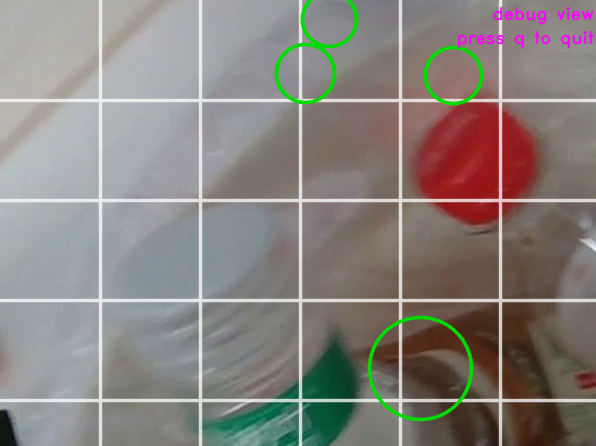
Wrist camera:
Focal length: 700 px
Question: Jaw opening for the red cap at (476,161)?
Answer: 3.0 centimeters

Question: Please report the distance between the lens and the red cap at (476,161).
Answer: 17.0 centimeters

